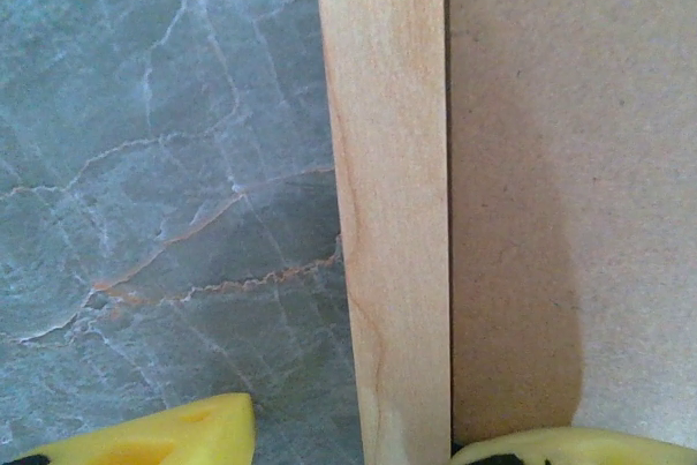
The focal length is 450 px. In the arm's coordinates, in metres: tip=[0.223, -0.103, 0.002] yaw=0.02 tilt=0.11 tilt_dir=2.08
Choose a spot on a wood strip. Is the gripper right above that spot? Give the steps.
Wood strip: at (383, 16)
Spot straight below the gripper: (368, 417)
Offset right in the picture ≈ 0.004 m
Offset up in the picture ≈ 0.072 m
Picture right, in the arm's axes = (cos(yaw), sin(yaw)) = (cos(0.02), sin(0.02)) = (1.000, 0.020)
Picture up, in the arm's axes = (-sin(yaw), cos(yaw)) = (-0.020, 1.000)
Move = offset right × picture right + offset up × picture up = 0.004 × (1.000, 0.020) + 0.072 × (-0.020, 1.000) = (0.003, 0.072) m
New position = tip + move = (0.223, -0.103) + (0.003, 0.072) = (0.226, -0.031) m
Distance to move = √(0.003² + 0.072²) = 0.072 m
Lined up (within 0.02 m)? 0.072 ≥ 0.02, so no
